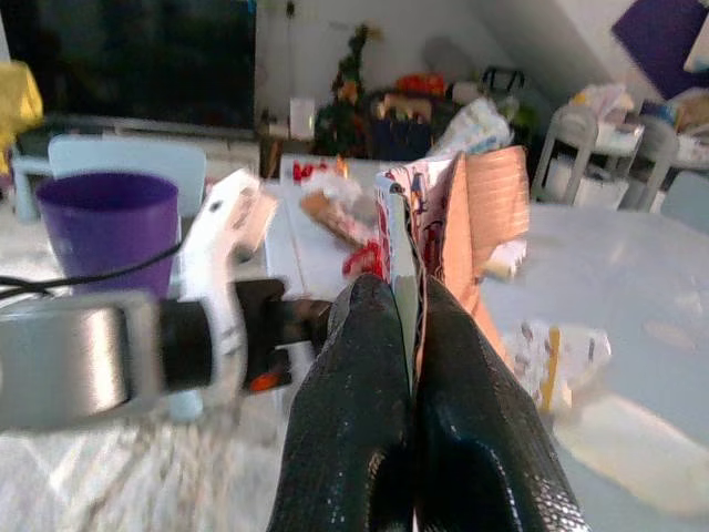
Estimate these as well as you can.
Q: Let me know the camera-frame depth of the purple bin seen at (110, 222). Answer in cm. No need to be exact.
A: About 89 cm
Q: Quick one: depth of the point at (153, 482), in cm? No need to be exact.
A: About 102 cm
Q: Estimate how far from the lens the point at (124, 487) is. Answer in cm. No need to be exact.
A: About 101 cm
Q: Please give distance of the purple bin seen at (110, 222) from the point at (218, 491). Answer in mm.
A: About 638 mm
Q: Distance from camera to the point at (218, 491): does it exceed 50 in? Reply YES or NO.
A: NO
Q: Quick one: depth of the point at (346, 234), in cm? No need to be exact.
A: About 51 cm
